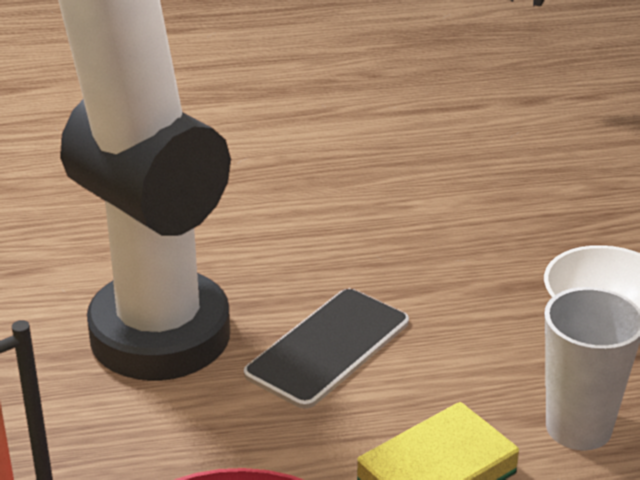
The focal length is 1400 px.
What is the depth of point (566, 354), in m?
1.023
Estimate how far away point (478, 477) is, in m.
1.025
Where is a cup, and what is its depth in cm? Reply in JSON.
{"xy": [586, 368], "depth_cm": 102.2}
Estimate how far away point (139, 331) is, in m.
1.143
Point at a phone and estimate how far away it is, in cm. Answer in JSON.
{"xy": [326, 348], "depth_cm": 116.8}
